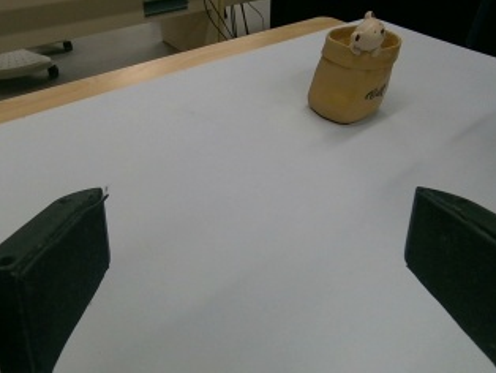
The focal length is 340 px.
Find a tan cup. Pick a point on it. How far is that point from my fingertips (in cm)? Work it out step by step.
Where the fingertips would meet: at (251, 205), depth ~ 11.4 cm
Tan cup: at (349, 82), depth ~ 33.1 cm
Forward = object depth - fingertip depth = 33.1 - 11.4 = 21.7 cm
Right of the fingertips ~ 11.4 cm
Down from the fingertips ~ -10.4 cm
Distance = sqrt(forward**2 + right**2 + down**2) = sqrt(21.7**2 + 11.4**2 + (-10.4)**2) = 26.6 cm
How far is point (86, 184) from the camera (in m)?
0.289
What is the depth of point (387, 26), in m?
0.586
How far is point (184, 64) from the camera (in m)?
0.509
